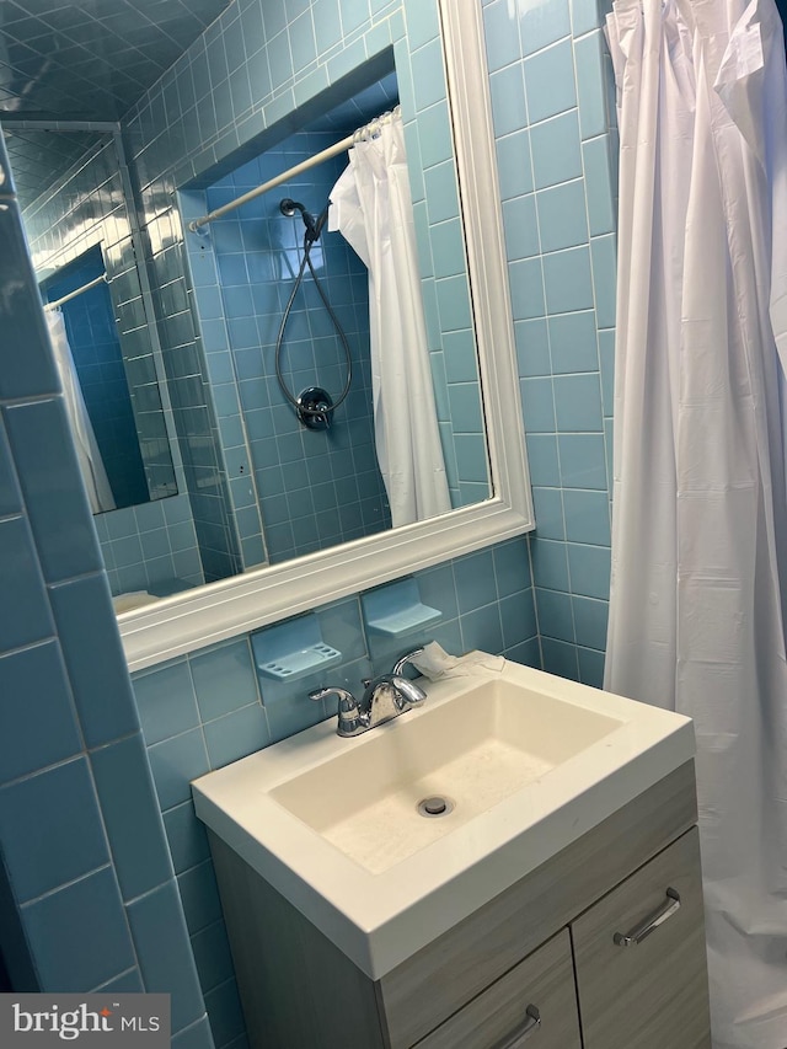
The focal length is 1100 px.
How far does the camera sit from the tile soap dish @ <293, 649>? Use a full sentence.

In camera coordinates, the tile soap dish @ <293, 649> has a depth of 151.5 cm.

